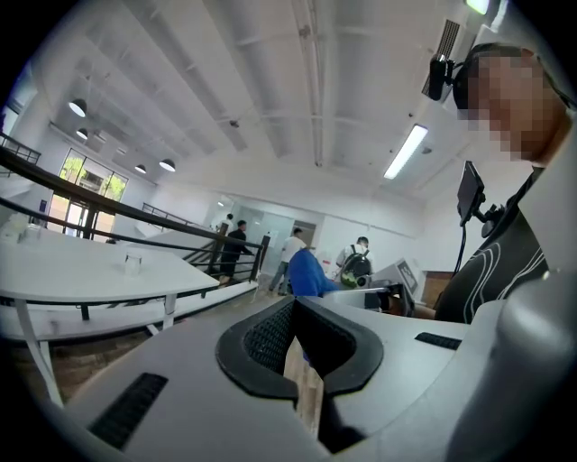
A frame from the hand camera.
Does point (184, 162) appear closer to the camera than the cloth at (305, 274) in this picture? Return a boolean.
false

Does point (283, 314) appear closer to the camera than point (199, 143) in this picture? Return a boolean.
true

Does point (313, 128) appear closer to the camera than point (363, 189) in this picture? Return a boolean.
true

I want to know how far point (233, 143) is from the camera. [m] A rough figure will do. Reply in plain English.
The depth of point (233, 143) is 3.5 meters.

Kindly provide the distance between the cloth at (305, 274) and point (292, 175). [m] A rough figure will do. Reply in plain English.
Going straight from the cloth at (305, 274) to point (292, 175) covers 3.7 meters.

